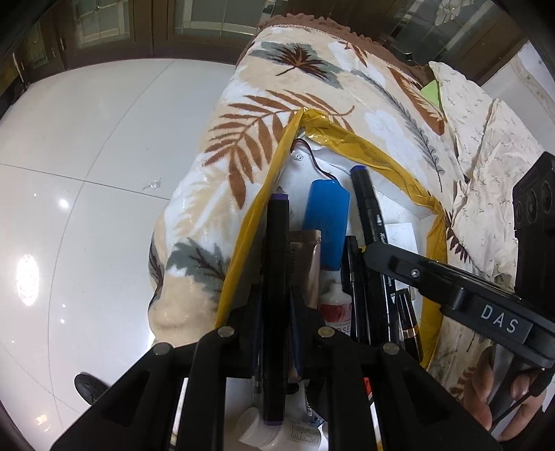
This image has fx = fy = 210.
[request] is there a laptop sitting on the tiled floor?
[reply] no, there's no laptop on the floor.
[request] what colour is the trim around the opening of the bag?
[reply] mustard yellow
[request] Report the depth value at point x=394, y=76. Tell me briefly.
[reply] Around 29.9 centimetres.
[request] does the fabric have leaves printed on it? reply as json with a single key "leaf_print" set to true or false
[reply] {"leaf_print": true}
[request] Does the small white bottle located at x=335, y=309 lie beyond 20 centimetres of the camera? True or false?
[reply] False.
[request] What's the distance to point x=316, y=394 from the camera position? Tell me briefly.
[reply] About 11.8 centimetres.
